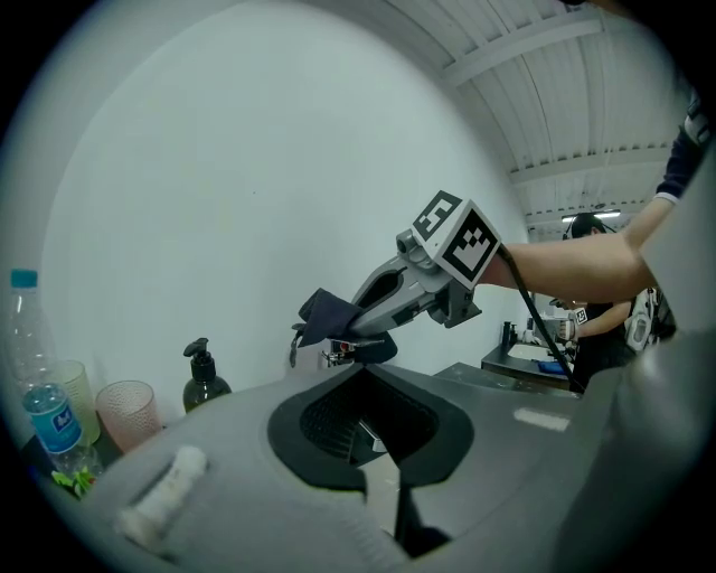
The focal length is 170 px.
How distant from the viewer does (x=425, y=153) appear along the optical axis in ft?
1.507

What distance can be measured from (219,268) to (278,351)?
151 millimetres

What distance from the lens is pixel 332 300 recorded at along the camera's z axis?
186 mm

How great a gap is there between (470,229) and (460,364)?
53.1cm

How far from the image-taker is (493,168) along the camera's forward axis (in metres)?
1.024

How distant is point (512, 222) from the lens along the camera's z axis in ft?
4.095

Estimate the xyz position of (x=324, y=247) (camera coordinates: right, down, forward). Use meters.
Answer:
(-0.060, -0.062, 0.282)

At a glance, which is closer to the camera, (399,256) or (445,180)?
(399,256)

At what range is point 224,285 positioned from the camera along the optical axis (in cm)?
19.8

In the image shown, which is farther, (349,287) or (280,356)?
(349,287)

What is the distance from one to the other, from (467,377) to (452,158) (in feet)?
2.741

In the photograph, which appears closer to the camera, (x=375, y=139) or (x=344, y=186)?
(x=344, y=186)

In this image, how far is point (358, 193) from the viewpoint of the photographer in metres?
0.318

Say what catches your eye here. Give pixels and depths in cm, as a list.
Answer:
- faucet [336,358]: 20.5 cm
- cloth [329,318]: 18.6 cm

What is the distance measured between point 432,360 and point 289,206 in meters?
0.516

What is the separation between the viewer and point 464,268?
0.140 metres

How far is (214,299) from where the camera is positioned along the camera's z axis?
19.1cm

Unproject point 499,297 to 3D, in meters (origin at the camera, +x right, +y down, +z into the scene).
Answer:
(0.808, 0.077, 0.816)
